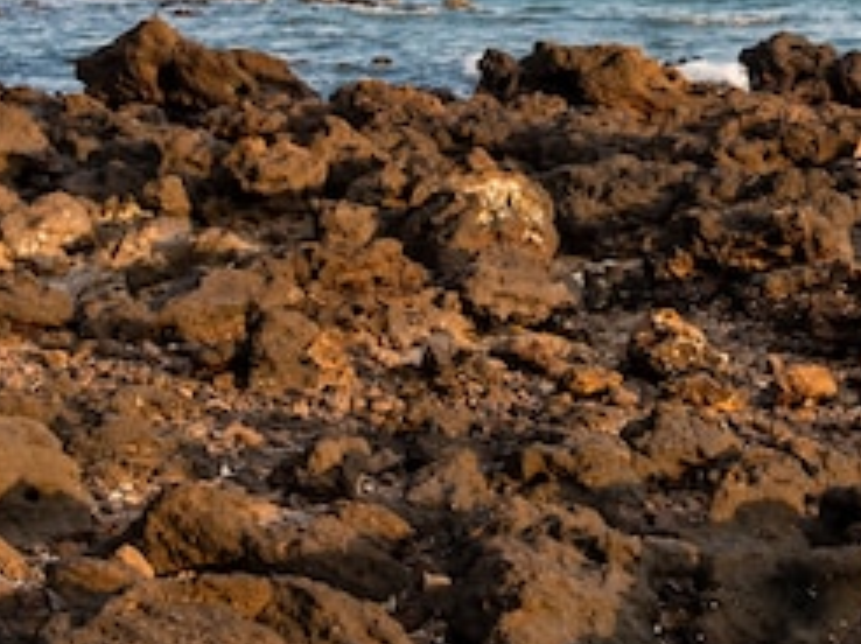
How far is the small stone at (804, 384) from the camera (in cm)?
1003.9
